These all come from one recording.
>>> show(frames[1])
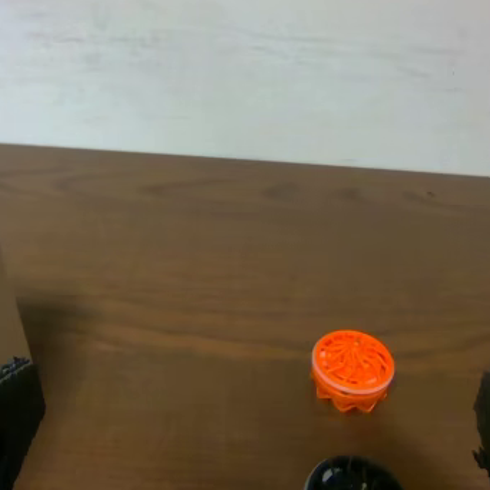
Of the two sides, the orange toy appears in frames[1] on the right.
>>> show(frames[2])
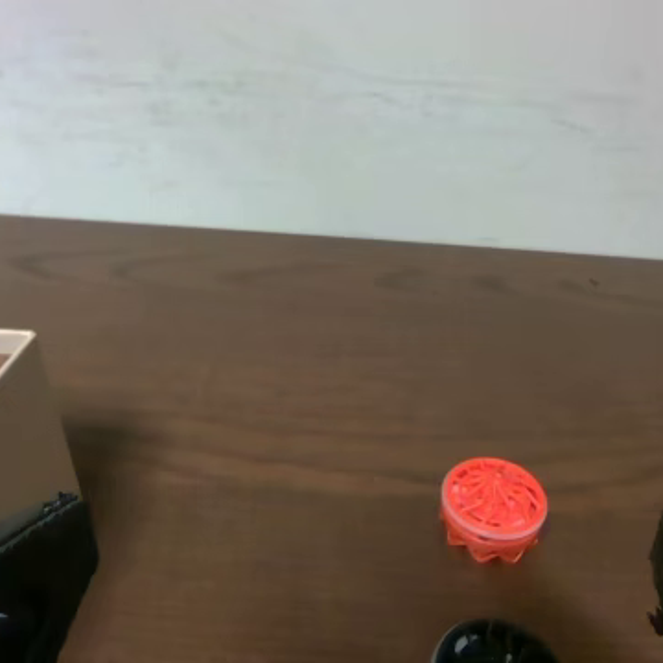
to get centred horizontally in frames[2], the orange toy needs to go left.
